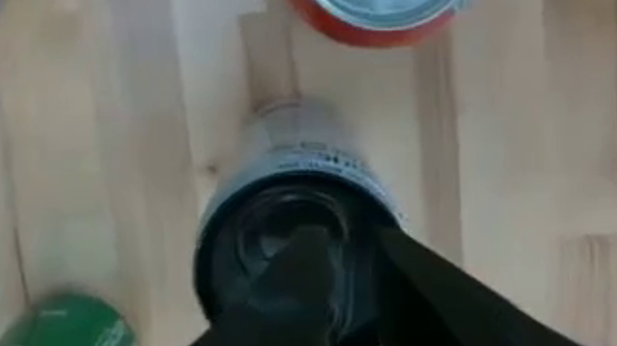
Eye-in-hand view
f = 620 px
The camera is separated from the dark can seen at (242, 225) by 15.2 cm.
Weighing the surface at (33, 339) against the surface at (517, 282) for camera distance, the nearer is the surface at (33, 339).
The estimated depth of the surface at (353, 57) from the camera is 29.6 cm.
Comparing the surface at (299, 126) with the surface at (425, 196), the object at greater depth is the surface at (425, 196).
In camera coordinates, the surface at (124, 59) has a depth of 29.4 cm.
